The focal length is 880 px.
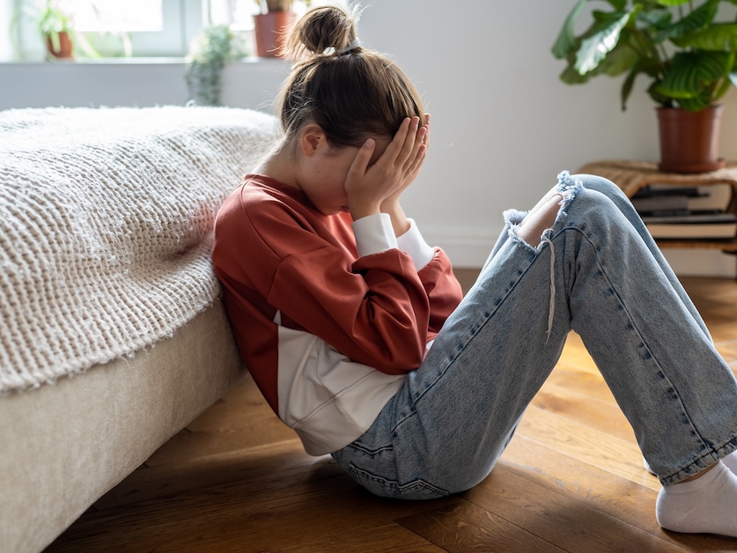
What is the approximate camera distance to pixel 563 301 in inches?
40.5

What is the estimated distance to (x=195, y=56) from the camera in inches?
116

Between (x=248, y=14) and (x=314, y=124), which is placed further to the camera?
(x=248, y=14)

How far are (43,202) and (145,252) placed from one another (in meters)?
0.21

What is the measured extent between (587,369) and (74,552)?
3.64 ft

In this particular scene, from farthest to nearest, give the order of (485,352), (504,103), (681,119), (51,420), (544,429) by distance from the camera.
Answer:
(504,103) → (681,119) → (544,429) → (485,352) → (51,420)

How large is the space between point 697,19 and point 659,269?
1.47 metres

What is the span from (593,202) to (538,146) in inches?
75.5

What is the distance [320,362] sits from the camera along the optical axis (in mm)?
1083

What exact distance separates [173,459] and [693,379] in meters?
0.80

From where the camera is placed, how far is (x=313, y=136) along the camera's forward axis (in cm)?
109

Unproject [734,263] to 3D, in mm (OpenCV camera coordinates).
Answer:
(1173, -41, 2764)

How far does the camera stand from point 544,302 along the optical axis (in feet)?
3.37

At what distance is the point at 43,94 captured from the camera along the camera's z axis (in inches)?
123

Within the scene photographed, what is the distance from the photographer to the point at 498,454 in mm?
1174

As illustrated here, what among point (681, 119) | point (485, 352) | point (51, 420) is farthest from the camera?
point (681, 119)

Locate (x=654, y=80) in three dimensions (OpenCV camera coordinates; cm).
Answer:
(89, -61, 270)

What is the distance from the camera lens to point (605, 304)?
0.99m

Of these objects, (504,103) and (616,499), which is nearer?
(616,499)

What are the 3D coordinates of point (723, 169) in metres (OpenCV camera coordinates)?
(0.99, -0.30, 2.41)

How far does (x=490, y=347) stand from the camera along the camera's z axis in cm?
103

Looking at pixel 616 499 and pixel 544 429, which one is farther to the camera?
pixel 544 429

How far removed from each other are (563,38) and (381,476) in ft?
5.57
